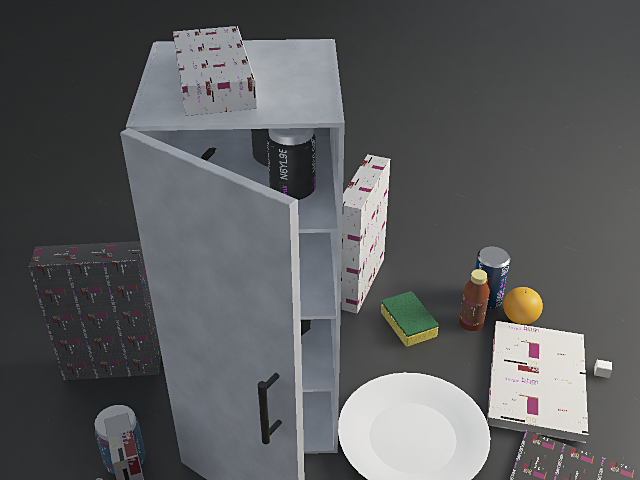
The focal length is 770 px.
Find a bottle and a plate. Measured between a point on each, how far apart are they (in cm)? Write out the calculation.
Bottle: at (474, 302), depth ≈ 151.3 cm
Plate: at (413, 430), depth ≈ 136.2 cm
Gap across the image ≈ 25.5 cm
Depth gap = 151.3 - 136.2 = 15.1 cm
Total distance = √(gap across the image² + depth gap²) = √(25.5² + 15.1²) = 29.6 cm
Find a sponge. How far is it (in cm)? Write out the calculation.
Location: (409, 318)
Opposite edges: (394, 329), (424, 307)
Size in the image = √((424 - 394)² + (329 - 307)²) = 37 px
Physical size ≈ 7.9 cm
Depth = focal length · physical size / size in the image = 770 · 7.9 / 37 = 164.4 cm
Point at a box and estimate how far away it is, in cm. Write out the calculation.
Location: (214, 71)
Opposite edges: (179, 74), (249, 65)
Size in the image = √((249 - 179)² + (74 - 65)²) = 71 px
Physical size ≈ 8.8 cm
Depth = focal length · physical size / size in the image = 770 · 8.8 / 71 = 95.4 cm
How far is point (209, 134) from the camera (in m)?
1.207
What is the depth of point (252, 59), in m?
1.067
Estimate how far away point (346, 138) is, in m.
2.158
